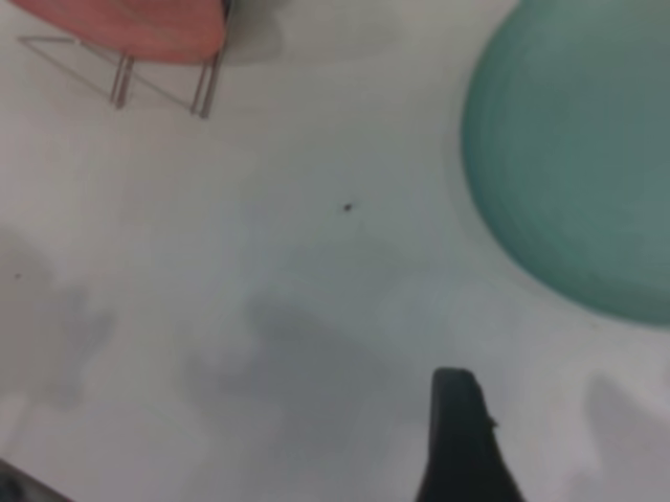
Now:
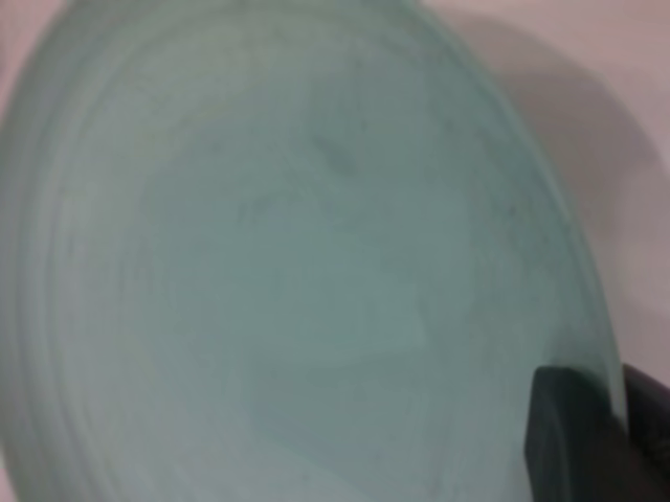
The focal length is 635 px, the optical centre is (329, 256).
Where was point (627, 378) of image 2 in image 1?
on the gripper
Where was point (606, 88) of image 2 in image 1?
out of view
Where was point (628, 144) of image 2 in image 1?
out of view
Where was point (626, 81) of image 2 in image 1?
out of view
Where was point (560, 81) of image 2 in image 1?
out of view
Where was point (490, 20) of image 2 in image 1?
out of view
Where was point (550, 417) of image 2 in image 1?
on the gripper
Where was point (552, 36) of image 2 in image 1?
out of view
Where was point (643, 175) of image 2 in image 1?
out of view
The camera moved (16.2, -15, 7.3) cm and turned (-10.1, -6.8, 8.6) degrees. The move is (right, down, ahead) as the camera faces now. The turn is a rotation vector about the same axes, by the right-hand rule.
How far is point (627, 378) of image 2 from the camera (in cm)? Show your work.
In image 1: it moves with the camera, so can't triangulate
Depth ≈ 11.7 cm
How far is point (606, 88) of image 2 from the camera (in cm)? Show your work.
In image 1: out of view, so can't triangulate
Depth ≈ 17.3 cm
